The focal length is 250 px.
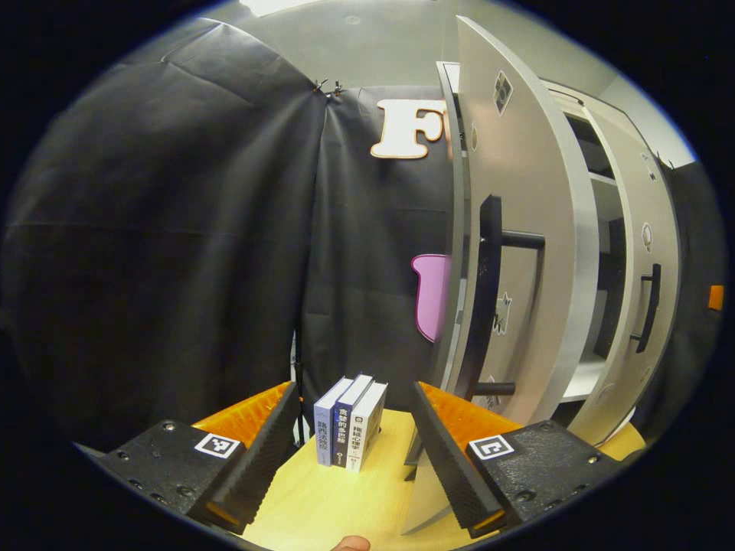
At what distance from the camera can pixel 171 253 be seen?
29.9 cm

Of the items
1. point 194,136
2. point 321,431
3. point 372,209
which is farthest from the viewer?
point 372,209

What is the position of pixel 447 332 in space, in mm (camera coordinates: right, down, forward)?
(106, 85, 304)

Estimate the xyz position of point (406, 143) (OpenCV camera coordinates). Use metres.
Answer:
(0.122, -0.452, 0.633)

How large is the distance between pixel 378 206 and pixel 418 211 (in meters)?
0.118

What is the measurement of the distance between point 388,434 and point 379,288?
0.519 metres

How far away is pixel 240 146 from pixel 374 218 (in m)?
0.431

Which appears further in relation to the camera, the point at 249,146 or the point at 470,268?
the point at 249,146

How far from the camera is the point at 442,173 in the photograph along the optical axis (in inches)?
24.40

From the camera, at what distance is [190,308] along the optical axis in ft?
1.099

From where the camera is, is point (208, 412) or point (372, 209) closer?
point (208, 412)

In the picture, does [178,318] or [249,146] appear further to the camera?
[249,146]

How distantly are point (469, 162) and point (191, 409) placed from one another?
67.1 cm

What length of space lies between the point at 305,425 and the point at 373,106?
1336 millimetres

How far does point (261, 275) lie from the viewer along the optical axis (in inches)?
19.74

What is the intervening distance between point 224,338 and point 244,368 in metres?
0.105

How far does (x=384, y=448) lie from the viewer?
0.532 metres

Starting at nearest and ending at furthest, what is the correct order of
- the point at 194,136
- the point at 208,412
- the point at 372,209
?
1. the point at 194,136
2. the point at 208,412
3. the point at 372,209

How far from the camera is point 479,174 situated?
10.23 inches

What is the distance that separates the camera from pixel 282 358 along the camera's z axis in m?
0.578

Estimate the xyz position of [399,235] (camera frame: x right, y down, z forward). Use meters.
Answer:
(0.090, -0.128, 0.676)

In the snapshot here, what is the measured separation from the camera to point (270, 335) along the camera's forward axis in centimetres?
53.4

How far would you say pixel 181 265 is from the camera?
0.318 m
